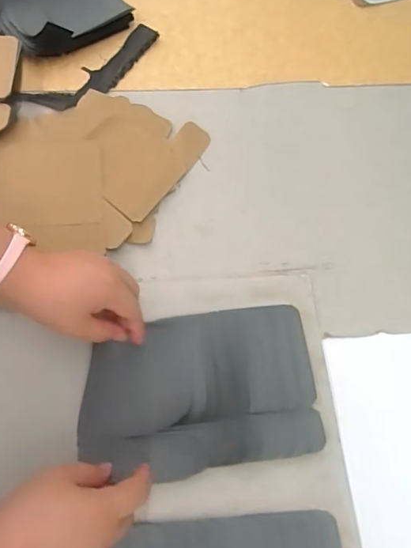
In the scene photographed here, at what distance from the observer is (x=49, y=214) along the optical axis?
0.48 meters

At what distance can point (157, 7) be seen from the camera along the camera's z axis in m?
0.59

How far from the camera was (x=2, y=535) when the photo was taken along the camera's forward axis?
1.142 feet

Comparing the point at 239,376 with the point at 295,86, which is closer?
the point at 239,376

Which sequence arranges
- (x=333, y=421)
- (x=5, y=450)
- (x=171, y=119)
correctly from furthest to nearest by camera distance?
(x=171, y=119)
(x=333, y=421)
(x=5, y=450)

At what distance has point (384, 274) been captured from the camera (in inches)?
22.04

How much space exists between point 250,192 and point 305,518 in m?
0.31

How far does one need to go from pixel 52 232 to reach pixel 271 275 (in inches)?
9.10

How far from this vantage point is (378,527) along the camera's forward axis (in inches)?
19.45

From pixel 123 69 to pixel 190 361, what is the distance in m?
0.35

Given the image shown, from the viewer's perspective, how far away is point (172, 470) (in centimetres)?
46.4

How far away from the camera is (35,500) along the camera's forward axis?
1.194ft

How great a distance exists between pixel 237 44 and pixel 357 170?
218 millimetres

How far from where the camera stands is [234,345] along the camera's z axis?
501 millimetres

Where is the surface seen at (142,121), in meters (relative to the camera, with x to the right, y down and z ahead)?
(-0.073, -0.177, 0.531)

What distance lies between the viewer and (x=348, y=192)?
574mm

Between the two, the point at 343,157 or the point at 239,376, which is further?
the point at 343,157

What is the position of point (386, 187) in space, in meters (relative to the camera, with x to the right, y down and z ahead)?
(0.207, -0.106, 0.584)

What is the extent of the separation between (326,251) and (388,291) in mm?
75

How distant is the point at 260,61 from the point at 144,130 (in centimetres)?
18.6

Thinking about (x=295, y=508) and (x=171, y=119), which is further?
(x=171, y=119)

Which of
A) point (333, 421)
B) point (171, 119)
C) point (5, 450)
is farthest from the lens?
point (171, 119)

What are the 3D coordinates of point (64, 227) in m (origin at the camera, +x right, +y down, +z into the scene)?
(-0.146, -0.050, 0.485)
